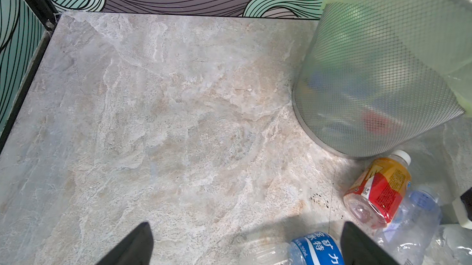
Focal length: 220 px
(1) sideways move needed to align with the bottle near (373, 198), in m?
Solution: 0.176 meters to the right.
(2) How much approach distance remains between the fingertips and the bottle near (373, 198), in m?
Solution: 0.149 meters.
